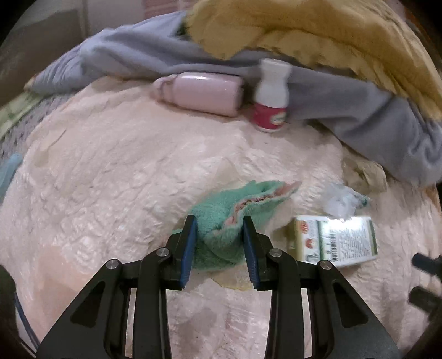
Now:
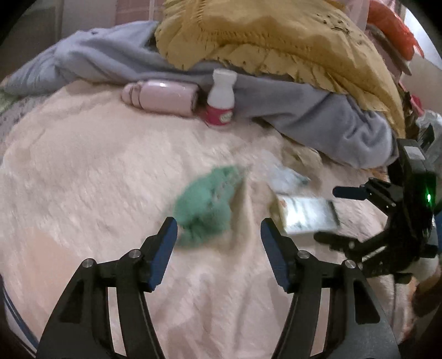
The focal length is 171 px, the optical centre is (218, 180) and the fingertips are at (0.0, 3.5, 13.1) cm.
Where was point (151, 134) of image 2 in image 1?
[186, 139]
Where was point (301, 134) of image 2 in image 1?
[363, 145]
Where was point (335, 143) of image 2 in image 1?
[398, 158]
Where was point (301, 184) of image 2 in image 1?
[361, 205]
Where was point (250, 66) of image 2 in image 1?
[305, 56]
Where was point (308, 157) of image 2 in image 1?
[374, 176]
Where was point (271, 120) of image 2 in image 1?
[330, 125]
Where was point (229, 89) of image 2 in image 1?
[281, 84]
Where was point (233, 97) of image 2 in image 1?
[288, 94]
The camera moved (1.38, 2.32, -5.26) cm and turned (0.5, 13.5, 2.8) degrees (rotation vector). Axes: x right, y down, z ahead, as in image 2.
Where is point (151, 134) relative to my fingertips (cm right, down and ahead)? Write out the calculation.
Match in image 1: (186, 139)
Lens distortion: too large to triangulate
Estimated depth ≈ 25.0 cm
Right of the camera ≈ -10.7 cm
Down from the camera ≈ -7.3 cm
Offset = (right, down, depth) - fingertips = (-10.7, -7.3, 25.0) - (0.0, 3.5, 13.1) = (-10.7, -10.8, 11.9) cm
Between the fingers? no
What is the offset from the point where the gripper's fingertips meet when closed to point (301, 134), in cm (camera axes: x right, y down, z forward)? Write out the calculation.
Match in image 1: (363, 145)
Lens distortion: too large to triangulate
Estimated depth ≈ 28.2 cm
Right of the camera ≈ 15.4 cm
Down from the camera ≈ -8.4 cm
Offset = (right, down, depth) - fingertips = (15.4, -8.4, 28.2) - (0.0, 3.5, 13.1) = (15.4, -11.9, 15.1) cm
Between the fingers? no
